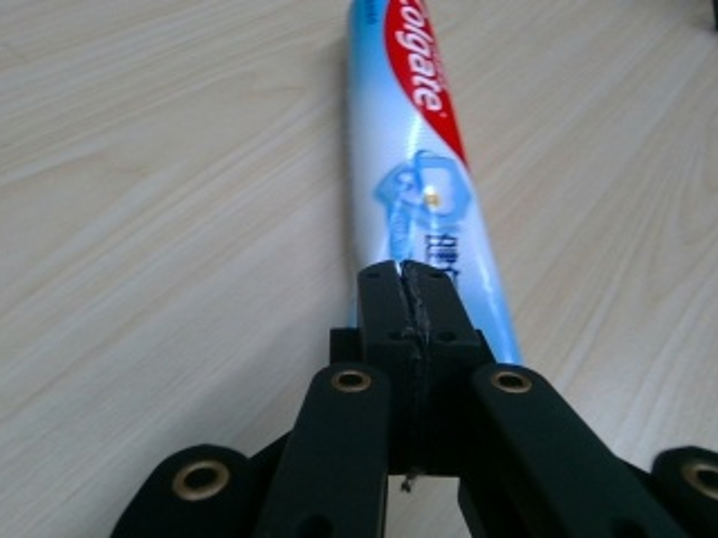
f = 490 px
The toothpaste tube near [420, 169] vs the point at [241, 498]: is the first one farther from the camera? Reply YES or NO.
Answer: YES
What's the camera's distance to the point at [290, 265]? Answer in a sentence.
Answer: Seen from the camera, the point at [290, 265] lies at a depth of 16.6 centimeters.
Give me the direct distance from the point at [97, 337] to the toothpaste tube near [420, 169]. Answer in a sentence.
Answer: The 3D distance between the point at [97, 337] and the toothpaste tube near [420, 169] comes to 11.2 centimeters.
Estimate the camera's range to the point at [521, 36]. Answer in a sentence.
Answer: The estimated depth of the point at [521, 36] from the camera is 27.4 centimeters.
